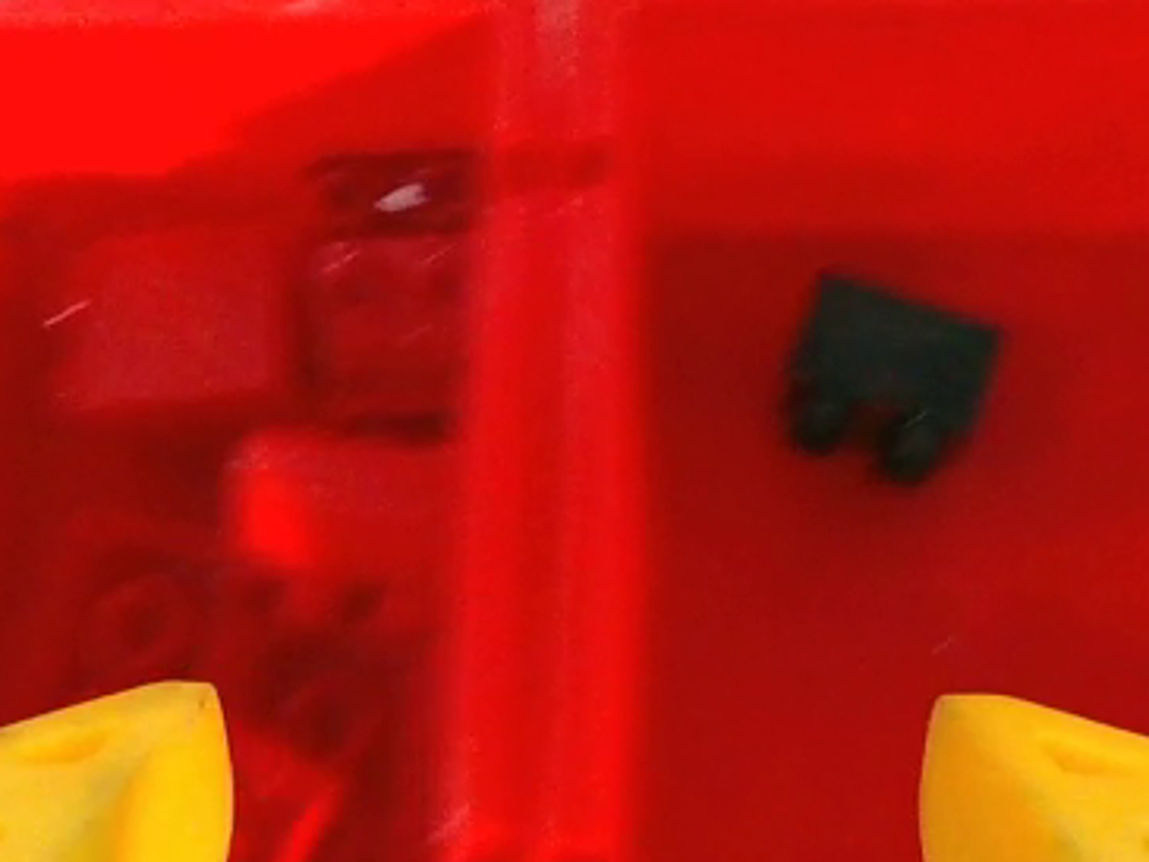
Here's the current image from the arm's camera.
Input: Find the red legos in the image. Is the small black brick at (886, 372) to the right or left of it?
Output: right
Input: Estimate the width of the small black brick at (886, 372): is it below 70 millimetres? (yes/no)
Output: yes
